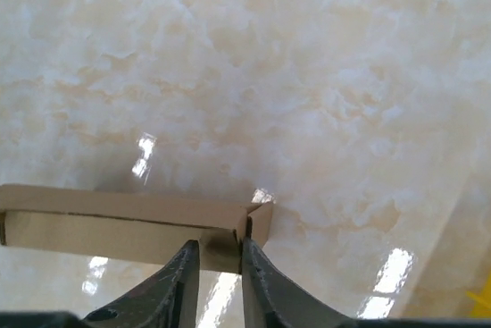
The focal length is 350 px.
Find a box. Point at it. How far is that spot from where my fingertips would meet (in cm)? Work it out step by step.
Where the fingertips would meet: pixel (220, 247), depth ≈ 14.9 cm
Box: pixel (131, 227), depth ≈ 15.6 cm
Forward = object depth − fingertip depth = 15.6 − 14.9 = 0.7 cm
Right of the fingertips ≈ -4.0 cm
Down from the fingertips ≈ -0.8 cm
Total distance = √(forward² + right² + down²) = √(0.7² + (-4.0)² + (-0.8)²) = 4.1 cm
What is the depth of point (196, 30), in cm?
24.5
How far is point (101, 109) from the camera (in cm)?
26.0
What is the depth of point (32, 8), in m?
0.274
